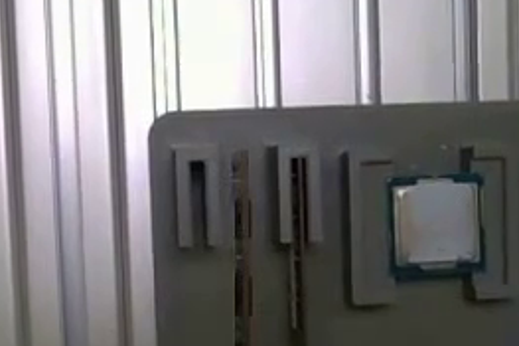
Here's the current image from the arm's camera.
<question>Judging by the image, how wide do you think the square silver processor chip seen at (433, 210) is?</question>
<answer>About 32 mm</answer>
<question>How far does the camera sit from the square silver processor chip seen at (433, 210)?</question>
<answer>About 286 mm</answer>
